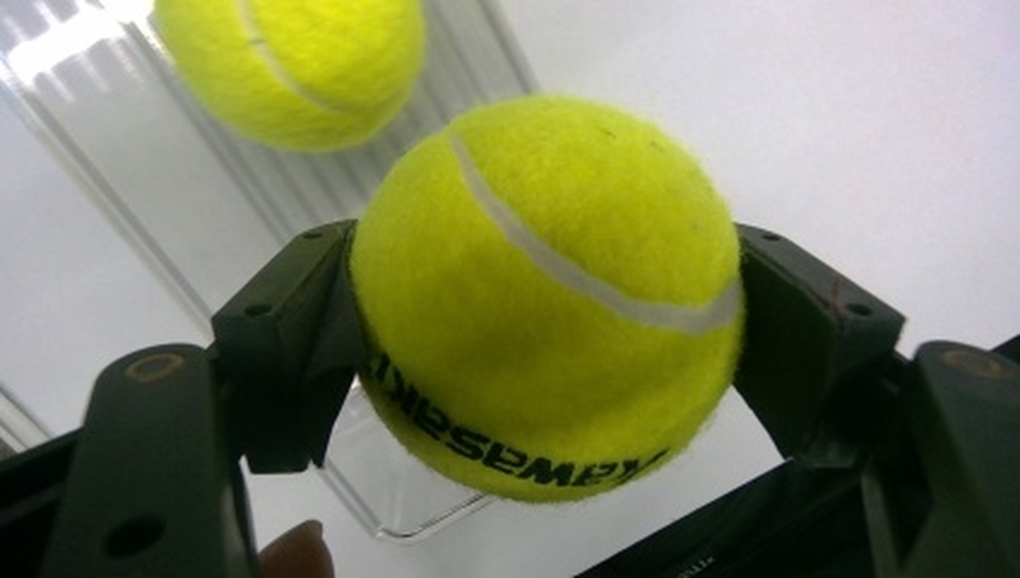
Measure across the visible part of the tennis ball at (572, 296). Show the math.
Physical span ~ 6.2 cm
Edge pixels: (361, 313), (740, 283)
Span in the image = sqrt((740 - 361)**2 + (313 - 283)**2) = 380 px
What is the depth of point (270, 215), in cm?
18.7
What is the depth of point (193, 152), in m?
0.177
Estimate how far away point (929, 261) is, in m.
0.240
